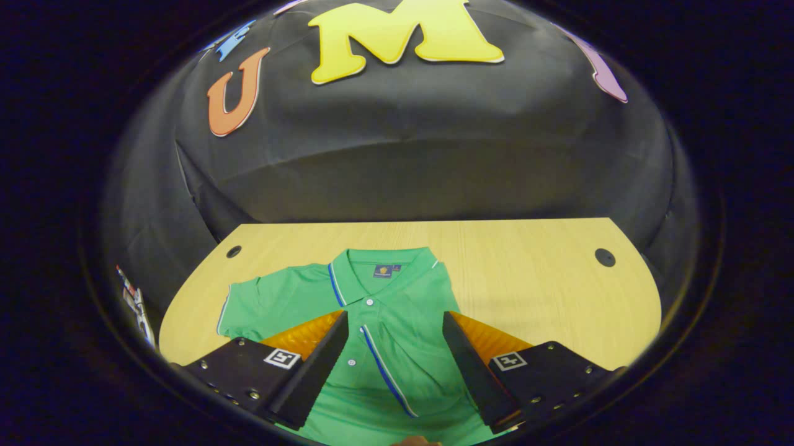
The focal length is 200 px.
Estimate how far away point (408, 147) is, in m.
0.31
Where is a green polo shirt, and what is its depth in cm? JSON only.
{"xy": [395, 358], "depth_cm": 17.1}
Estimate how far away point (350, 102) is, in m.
0.28
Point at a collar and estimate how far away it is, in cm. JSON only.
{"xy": [417, 261], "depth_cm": 30.8}
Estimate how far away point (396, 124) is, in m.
0.29
